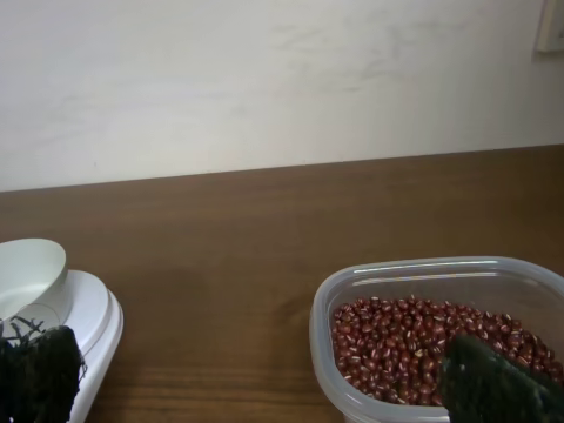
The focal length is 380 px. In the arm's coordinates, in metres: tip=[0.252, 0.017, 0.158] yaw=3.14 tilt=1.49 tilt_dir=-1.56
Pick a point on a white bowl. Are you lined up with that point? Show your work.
White bowl: pixel (0, 283)
Spot straight below the gripper: below the picture
Gap right in the picture ≈ -0.251 m
Gap up in the picture ≈ 0.193 m
Picture right, in the arm's axes = (cos(yaw), sin(yaw)) = (cos(3.14), sin(3.14)) = (-1.000, 0.002)
Picture up, in the arm's axes = (-sin(yaw), cos(yaw)) = (-0.002, -1.000)
Move = gap right * picture right + gap up * picture up = -0.251 * (-1.000, 0.002) + 0.193 * (-0.002, -1.000) = (0.251, -0.194) m
Goal = tip + move = (0.252, 0.017) + (0.251, -0.194) = (0.503, -0.177) m
Length of the move = sqrt(0.251^2 + (-0.194)^2) = 0.317 m
Lined up (within 0.02 m)? 0.317 >= 0.02, so no
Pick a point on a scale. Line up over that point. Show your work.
Scale: pixel (96, 317)
Spot straight below the gripper: below the picture
Gap right in the picture ≈ -0.157 m
Gap up in the picture ≈ 0.162 m
Picture right, in the arm's axes = (cos(yaw), sin(yaw)) = (cos(3.14), sin(3.14)) = (-1.000, 0.002)
Picture up, in the arm's axes = (-sin(yaw), cos(yaw)) = (-0.002, -1.000)
Move = gap right * picture right + gap up * picture up = -0.157 * (-1.000, 0.002) + 0.162 * (-0.002, -1.000) = (0.157, -0.162) m
Goal = tip + move = (0.252, 0.017) + (0.157, -0.162) = (0.409, -0.145) m
Length of the move = sqrt(0.157^2 + (-0.162)^2) = 0.226 m
Already lined up (within 0.02 m)? 0.226 >= 0.02, so no
